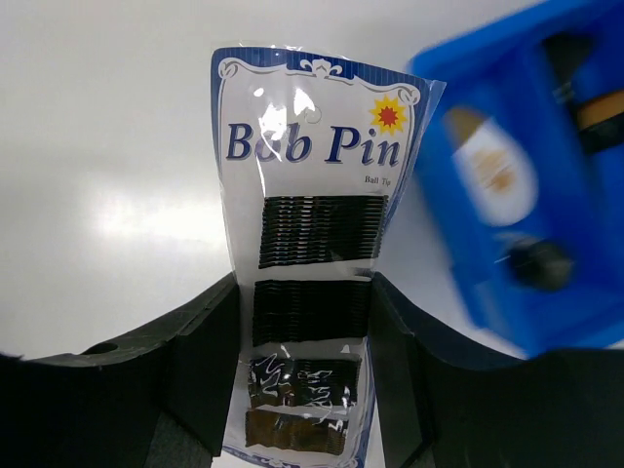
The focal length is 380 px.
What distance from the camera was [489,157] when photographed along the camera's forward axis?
0.26m

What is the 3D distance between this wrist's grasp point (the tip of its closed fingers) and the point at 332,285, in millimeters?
29

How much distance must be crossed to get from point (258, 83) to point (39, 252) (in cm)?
26.3

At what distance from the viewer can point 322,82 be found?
0.11m

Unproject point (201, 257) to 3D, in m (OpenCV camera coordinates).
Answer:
(-0.090, 0.020, 0.289)

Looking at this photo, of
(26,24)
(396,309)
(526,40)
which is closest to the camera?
(396,309)

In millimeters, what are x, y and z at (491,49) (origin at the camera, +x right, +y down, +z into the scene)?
(103, -110, 229)

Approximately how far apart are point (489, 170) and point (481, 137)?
0.02 meters

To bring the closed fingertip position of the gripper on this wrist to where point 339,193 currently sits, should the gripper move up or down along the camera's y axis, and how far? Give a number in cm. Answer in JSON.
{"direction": "up", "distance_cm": 3.1}

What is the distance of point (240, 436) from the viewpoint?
0.12 meters

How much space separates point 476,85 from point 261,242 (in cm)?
24.6

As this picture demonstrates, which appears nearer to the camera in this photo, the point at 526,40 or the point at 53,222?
the point at 526,40

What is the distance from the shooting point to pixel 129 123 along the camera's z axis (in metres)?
0.28

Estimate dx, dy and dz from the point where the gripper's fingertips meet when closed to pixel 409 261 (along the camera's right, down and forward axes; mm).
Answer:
(75, 5, 150)

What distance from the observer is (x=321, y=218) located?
0.388ft

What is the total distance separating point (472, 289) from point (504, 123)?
0.13 metres

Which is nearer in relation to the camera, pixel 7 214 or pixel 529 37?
pixel 529 37

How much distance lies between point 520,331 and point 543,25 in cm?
18.1

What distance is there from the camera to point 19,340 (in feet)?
0.92

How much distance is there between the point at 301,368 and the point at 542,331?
0.19 m

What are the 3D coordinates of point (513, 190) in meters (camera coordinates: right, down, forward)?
(0.134, -0.028, 0.265)

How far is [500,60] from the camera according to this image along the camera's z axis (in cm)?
26.5

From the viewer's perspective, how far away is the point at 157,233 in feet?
0.94

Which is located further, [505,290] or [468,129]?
[468,129]

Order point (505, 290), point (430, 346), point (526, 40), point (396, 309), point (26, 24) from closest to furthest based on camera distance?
point (430, 346), point (396, 309), point (505, 290), point (526, 40), point (26, 24)

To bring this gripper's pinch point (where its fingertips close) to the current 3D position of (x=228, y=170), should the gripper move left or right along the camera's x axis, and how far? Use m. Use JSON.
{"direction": "left", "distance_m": 0.022}

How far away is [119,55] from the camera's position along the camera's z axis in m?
0.28
